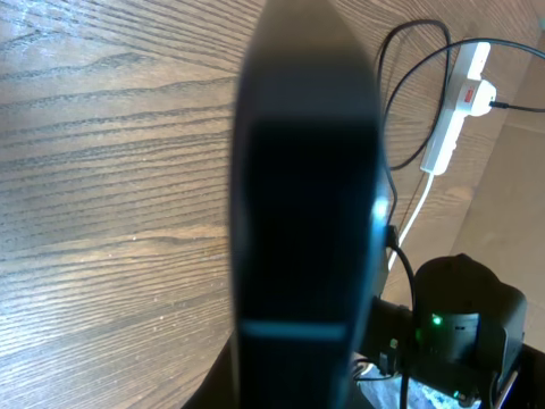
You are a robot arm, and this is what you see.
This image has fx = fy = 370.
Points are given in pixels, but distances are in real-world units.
<question>What's the spatial distance between the point at 179,140 and the point at 140,327? A rough figure will do. Use a full sentence.</question>
<answer>From the point at 179,140 to the point at 140,327 it is 16 cm.</answer>
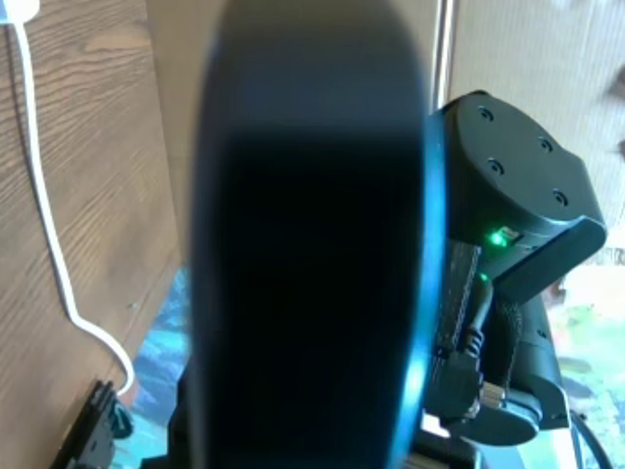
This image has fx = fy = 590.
<question>What's the spatial distance between the point at 101,290 and the point at 52,320? A rough figure will do. Use a full sentence.</question>
<answer>From the point at 101,290 to the point at 52,320 it is 12 cm.</answer>
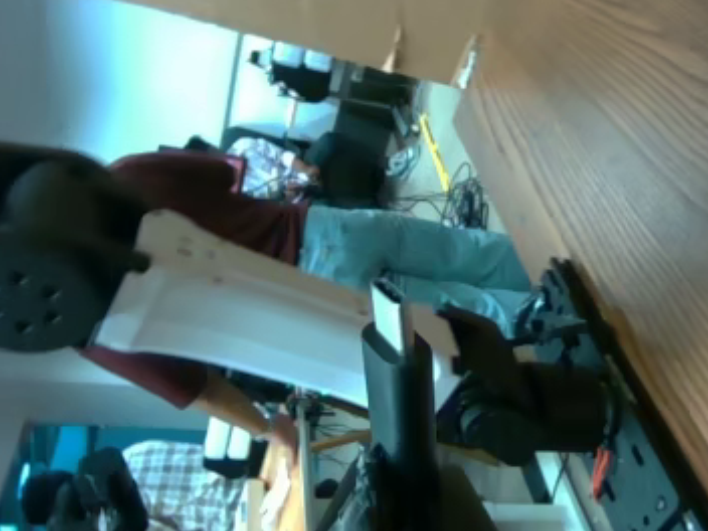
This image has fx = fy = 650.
<question>What's the spatial distance between the point at 212,338 and the point at 608,473? A rough figure will do. Use a full sentence.</question>
<answer>From the point at 212,338 to the point at 608,473 it is 29 cm.</answer>
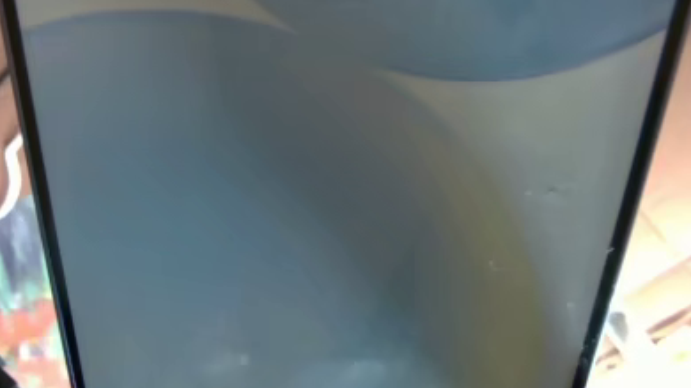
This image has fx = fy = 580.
<question>What's the spatial distance between the point at 23,356 and the point at 417,181? A rough figure will do. Use a full sentence.</question>
<answer>From the point at 23,356 to the point at 417,181 it is 129 cm.</answer>
